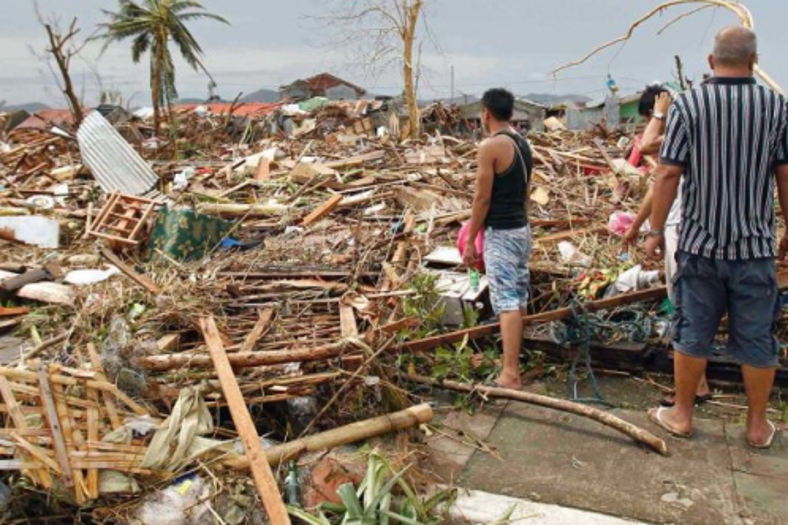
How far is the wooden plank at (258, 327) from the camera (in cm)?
425.8
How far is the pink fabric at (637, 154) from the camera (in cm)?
505.9
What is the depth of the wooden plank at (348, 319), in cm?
427.7
